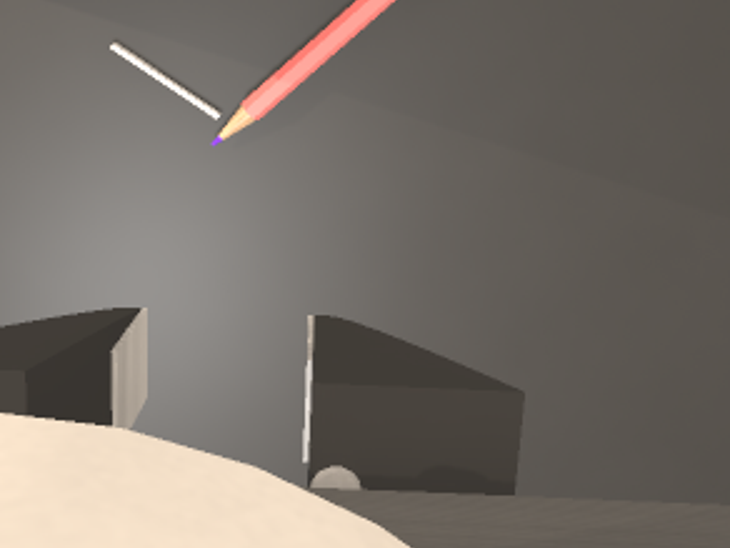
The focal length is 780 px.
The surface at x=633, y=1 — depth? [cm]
approximately 30.6 cm
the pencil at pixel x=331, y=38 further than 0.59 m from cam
no
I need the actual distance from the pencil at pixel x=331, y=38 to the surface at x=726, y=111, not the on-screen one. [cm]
approximately 16.7 cm
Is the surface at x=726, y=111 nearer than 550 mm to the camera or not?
yes
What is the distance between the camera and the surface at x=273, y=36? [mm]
approximately 304 mm
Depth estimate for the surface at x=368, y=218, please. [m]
approximately 0.342 m
